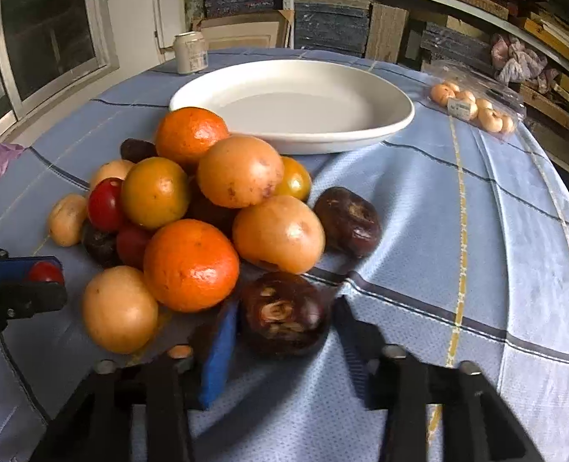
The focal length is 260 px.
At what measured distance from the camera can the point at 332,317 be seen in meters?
0.11

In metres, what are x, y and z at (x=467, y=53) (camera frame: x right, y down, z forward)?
(0.837, -0.825, 0.754)

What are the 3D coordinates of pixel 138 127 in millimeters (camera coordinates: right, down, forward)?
(-182, -131, 270)

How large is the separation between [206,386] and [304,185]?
0.11m

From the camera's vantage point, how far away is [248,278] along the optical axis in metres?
0.14

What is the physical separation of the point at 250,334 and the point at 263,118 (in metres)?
0.21

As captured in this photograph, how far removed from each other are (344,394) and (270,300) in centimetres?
5.4

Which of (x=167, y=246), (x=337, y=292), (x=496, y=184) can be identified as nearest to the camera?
(x=167, y=246)

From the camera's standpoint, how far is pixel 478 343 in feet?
0.34

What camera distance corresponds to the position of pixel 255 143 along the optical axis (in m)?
0.11

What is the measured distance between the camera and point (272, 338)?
10.1 centimetres

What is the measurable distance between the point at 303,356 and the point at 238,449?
0.05 meters

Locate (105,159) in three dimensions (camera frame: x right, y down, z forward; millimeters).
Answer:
(-196, -80, 228)

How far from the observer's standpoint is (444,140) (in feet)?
0.80

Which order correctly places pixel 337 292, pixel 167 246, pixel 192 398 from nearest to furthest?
pixel 192 398 < pixel 167 246 < pixel 337 292

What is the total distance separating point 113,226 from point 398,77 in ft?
1.69

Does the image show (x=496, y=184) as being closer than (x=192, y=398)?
No

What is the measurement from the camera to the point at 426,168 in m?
0.20

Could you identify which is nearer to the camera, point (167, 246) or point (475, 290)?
point (167, 246)

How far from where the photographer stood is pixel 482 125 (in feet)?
0.93

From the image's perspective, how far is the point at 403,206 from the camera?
17.0 centimetres

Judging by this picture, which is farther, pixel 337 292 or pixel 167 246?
pixel 337 292

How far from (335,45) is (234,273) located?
54.93 inches
